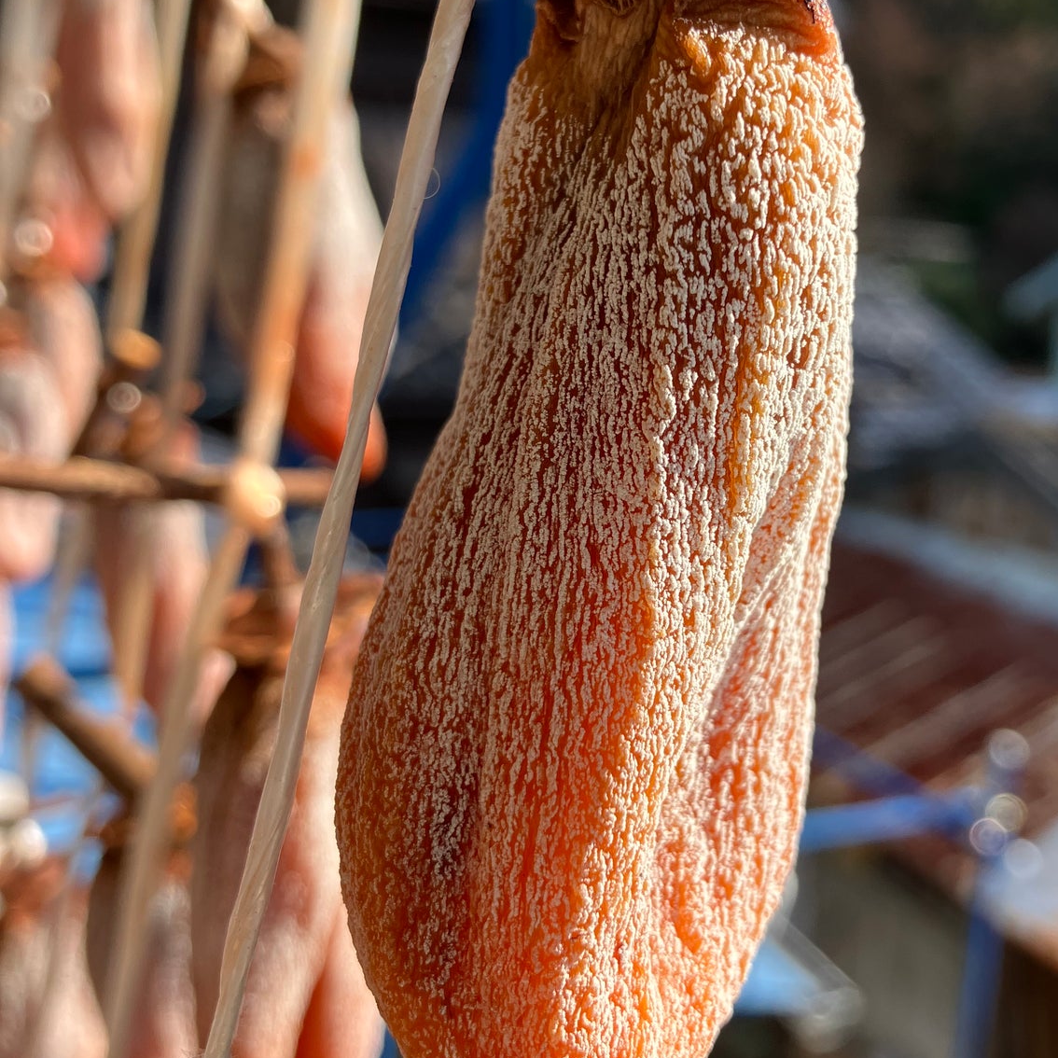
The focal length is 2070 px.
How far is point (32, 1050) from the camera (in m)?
0.27
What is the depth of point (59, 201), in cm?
34.5
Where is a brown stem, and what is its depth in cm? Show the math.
Location: (87, 730)
Endpoints: (25, 669), (146, 786)
Apparent size = √((146 − 25)² + (786 − 669)²) = 168 px
Physical size ≈ 2.1 cm
Depth = focal length × physical size / apparent size = 2070 × 2.1 / 168 = 25.9 cm
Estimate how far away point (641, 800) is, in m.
0.16
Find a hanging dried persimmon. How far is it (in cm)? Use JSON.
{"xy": [617, 520], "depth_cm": 15.9}
